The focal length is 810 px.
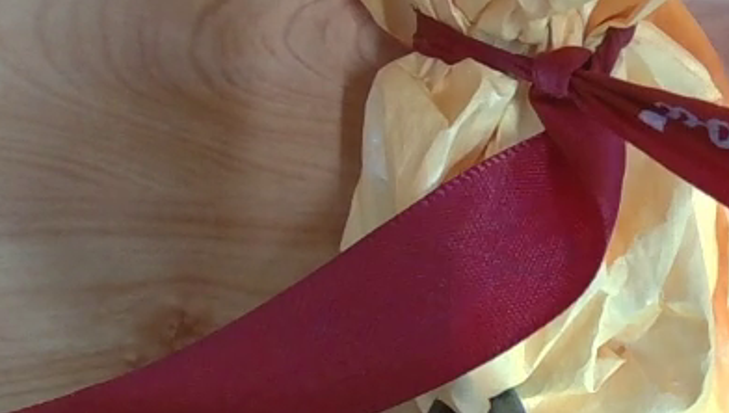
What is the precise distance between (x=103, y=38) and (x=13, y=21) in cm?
1.2

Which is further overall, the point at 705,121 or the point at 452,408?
the point at 452,408

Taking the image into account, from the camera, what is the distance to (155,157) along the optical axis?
13.5 centimetres

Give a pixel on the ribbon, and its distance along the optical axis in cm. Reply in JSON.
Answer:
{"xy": [463, 246], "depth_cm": 11.9}

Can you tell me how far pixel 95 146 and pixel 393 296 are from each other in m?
0.051

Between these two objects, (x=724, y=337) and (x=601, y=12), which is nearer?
(x=601, y=12)

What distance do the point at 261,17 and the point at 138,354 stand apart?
0.195ft

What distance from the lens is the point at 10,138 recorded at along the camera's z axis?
0.413 feet

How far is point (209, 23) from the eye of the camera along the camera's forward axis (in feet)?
0.456

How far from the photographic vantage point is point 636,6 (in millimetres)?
126

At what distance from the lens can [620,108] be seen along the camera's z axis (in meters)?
0.107

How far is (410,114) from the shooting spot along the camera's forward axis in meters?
0.132

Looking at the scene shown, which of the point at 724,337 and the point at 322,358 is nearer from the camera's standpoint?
the point at 322,358

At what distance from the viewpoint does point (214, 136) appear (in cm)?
14.0

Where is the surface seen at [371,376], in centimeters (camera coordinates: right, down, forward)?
(0.1, 2.6, 12.3)

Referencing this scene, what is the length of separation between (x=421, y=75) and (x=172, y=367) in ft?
0.208

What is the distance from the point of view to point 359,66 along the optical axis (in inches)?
5.98

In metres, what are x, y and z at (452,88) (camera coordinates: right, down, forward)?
(0.015, -0.019, 0.131)
